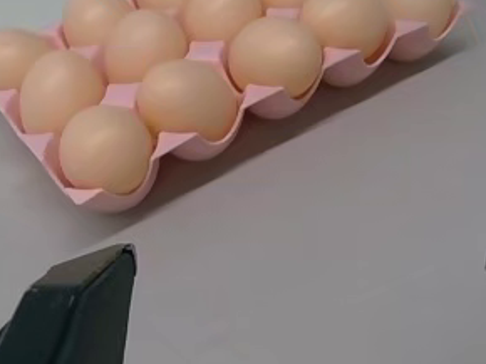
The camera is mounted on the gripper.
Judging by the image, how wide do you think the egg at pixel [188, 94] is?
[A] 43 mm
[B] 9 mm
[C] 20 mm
[A]
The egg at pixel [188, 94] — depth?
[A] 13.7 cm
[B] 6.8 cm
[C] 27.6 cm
[C]
